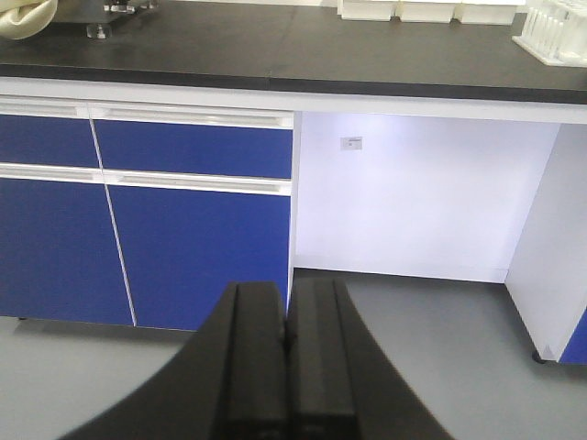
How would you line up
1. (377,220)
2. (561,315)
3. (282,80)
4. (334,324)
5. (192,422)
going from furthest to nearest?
(377,220) > (561,315) > (282,80) > (334,324) > (192,422)

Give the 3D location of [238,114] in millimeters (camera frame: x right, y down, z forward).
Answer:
(-86, -161, 853)

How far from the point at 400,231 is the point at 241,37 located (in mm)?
697

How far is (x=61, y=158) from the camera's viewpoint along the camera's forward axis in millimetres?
938

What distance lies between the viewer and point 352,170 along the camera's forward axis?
1238 mm

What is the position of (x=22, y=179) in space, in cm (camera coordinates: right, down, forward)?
(-55.7, -4.4, 97.2)

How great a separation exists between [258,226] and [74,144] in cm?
40.8

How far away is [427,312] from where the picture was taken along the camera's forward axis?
1.27m

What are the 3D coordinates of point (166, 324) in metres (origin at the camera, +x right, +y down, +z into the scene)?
(-0.304, 0.320, 1.173)

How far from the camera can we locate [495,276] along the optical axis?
1.38m

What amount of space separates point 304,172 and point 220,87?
0.49 metres

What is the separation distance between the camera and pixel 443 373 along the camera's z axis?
1.10 m

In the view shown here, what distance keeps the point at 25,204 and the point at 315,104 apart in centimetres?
68.1

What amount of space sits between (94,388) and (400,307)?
0.81m

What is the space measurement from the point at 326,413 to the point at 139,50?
95.9 centimetres

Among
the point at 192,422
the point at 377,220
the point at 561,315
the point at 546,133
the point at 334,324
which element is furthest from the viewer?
the point at 377,220

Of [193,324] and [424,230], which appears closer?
[193,324]

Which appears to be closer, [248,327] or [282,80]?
[248,327]

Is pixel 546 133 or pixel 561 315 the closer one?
pixel 561 315

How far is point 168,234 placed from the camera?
1.02m

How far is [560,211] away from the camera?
1.08 m

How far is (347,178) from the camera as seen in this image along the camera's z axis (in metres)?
1.25

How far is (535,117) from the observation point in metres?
0.78
